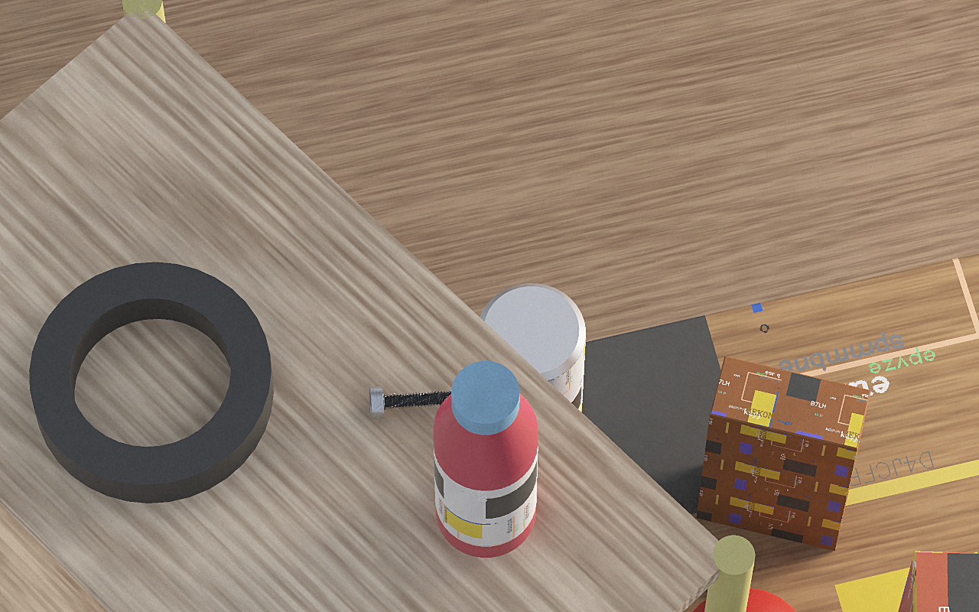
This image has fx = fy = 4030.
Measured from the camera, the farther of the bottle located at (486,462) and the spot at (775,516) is the spot at (775,516).
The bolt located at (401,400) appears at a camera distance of 1.91 m.
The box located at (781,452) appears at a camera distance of 2.39 m.
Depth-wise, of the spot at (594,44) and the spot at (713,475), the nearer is the spot at (713,475).
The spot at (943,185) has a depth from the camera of 3.32 m.
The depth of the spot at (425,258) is 3.30 m.
